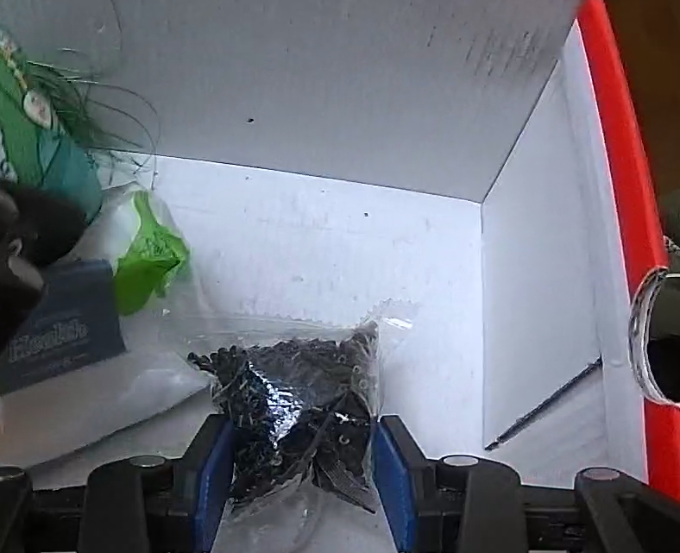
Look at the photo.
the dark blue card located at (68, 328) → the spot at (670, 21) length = 81 in
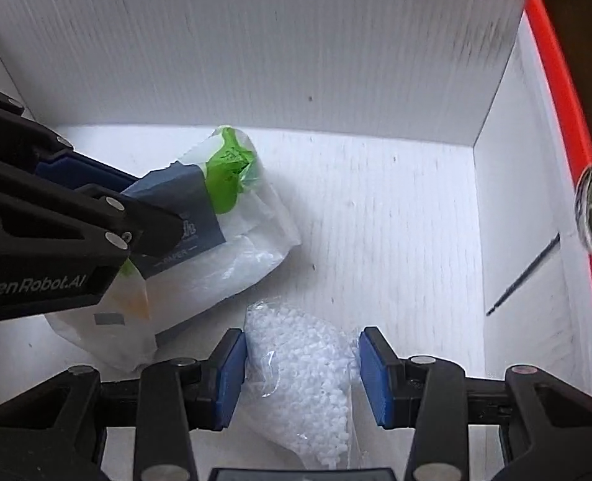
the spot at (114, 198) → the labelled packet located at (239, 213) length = 2 in
